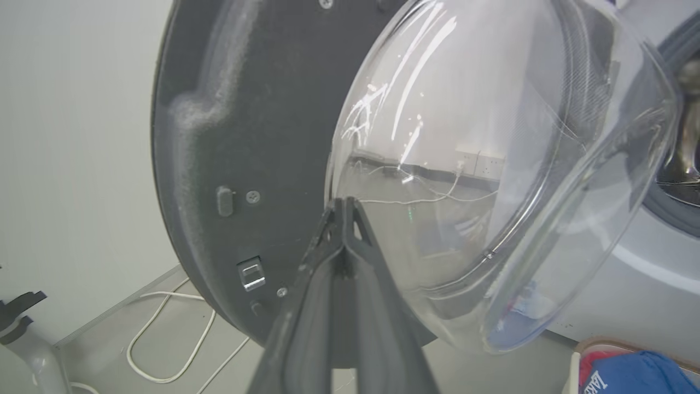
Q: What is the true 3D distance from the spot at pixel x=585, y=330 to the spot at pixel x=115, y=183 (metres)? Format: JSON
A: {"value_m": 1.023}
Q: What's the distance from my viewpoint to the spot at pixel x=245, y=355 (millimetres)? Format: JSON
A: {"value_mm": 621}
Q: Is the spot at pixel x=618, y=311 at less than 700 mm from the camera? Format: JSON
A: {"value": true}
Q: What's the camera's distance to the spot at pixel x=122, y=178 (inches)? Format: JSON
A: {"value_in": 24.1}
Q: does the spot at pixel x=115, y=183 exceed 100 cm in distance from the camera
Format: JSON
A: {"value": false}
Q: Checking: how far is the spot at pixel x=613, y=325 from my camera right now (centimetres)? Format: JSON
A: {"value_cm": 45.2}
